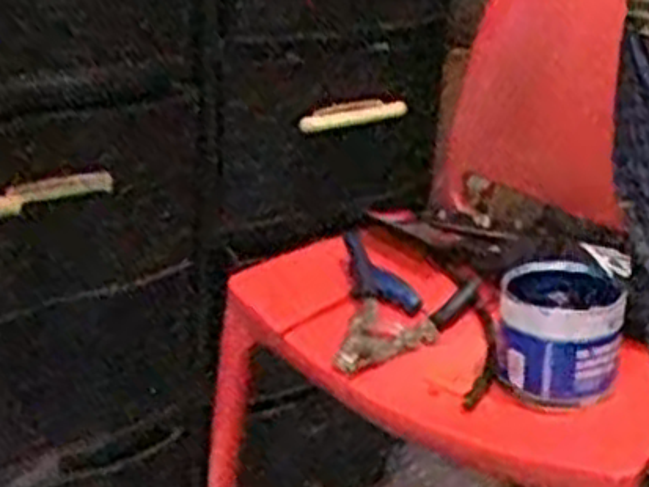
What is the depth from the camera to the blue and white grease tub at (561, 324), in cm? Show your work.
Edge pixels: (561, 259), (561, 407)
Real span across the view ≈ 12.5 cm
Span in the image = 407 - 259 = 148 px
Focal length ≈ 1090 px
Distance = focal length × real span / span in the image = 1090 × 12.5 / 148 = 92.1 cm
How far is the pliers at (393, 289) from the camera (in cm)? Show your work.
Edge pixels: (351, 294), (478, 294)
Real span across the view ≈ 11.6 cm
Span in the image = 478 - 351 = 127 px
Distance = focal length × real span / span in the image = 1090 × 11.6 / 127 = 99.6 cm
